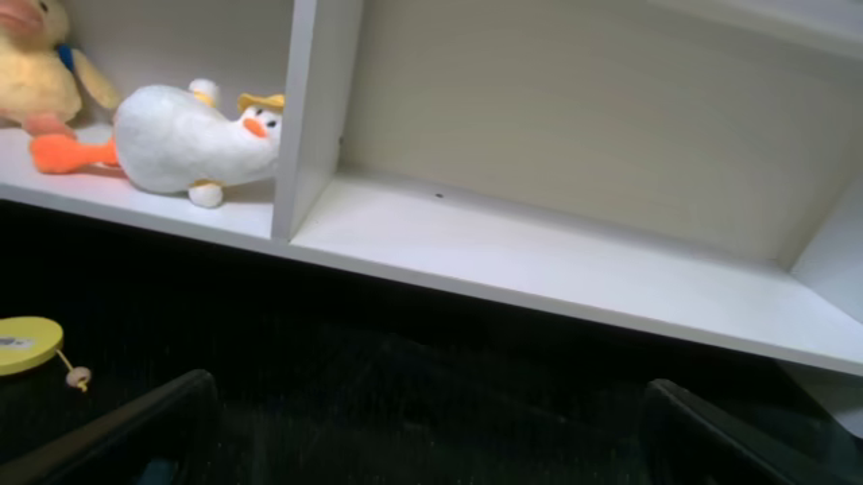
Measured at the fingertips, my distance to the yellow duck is 43.5 cm.
